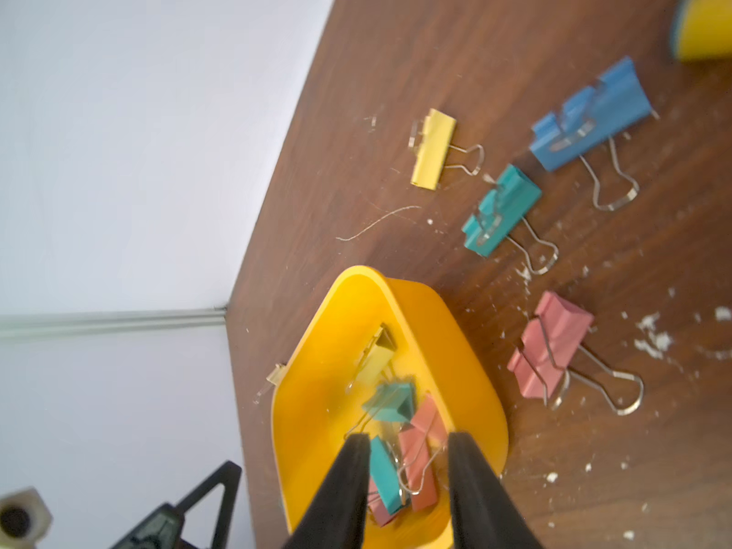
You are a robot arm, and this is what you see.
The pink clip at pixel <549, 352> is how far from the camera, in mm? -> about 161 mm
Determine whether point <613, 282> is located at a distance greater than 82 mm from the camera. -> yes
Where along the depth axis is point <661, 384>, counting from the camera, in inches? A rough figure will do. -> about 5 in
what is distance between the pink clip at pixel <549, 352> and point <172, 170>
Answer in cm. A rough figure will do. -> about 58 cm
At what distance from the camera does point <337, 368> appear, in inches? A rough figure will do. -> about 14 in
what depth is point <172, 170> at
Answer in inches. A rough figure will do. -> about 21 in
